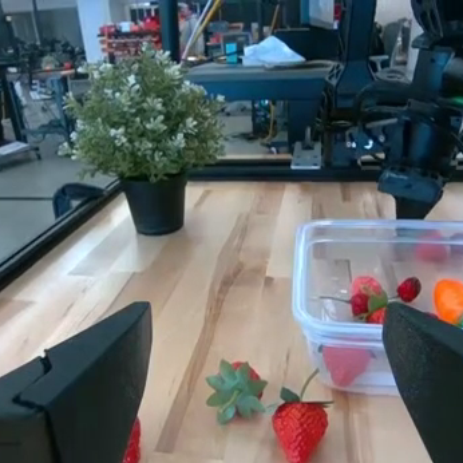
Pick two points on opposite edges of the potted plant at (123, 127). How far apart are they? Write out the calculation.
Physical span ≈ 15.7 cm
Opposite edges: (70, 100), (196, 165)
Span in the image = √((196 - 70)² + (165 - 100)²) = 142 px
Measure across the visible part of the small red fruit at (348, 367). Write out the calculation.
Physical span ≈ 2.6 cm
Opposite edges: (327, 367), (367, 367)
Span in the image = 367 - 327 = 40 px
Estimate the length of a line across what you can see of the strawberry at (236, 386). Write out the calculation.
Physical span ≈ 3.4 cm
Opposite edges: (236, 361), (236, 414)
Span in the image = 414 - 361 = 53 px
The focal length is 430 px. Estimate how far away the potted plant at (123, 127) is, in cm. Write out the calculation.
Distance from the camera = focal length × physical span / span in the image = 430 × 15.7 / 142 = 47.5 cm
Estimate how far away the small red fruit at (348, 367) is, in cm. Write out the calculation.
Distance from the camera = focal length × physical span / span in the image = 430 × 2.6 / 40 = 27.9 cm
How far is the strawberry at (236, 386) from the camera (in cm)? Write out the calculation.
Distance from the camera = focal length × physical span / span in the image = 430 × 3.4 / 53 = 27.6 cm
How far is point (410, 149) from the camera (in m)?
0.399
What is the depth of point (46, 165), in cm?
346.6
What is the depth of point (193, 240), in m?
0.528
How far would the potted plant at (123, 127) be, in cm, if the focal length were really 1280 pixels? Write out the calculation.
Distance from the camera = focal length × physical span / span in the image = 1280 × 15.7 / 142 = 141.5 cm
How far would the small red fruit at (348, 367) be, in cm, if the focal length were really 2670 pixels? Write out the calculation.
Distance from the camera = focal length × physical span / span in the image = 2670 × 2.6 / 40 = 173.6 cm
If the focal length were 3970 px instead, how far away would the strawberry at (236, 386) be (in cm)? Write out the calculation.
Distance from the camera = focal length × physical span / span in the image = 3970 × 3.4 / 53 = 254.7 cm
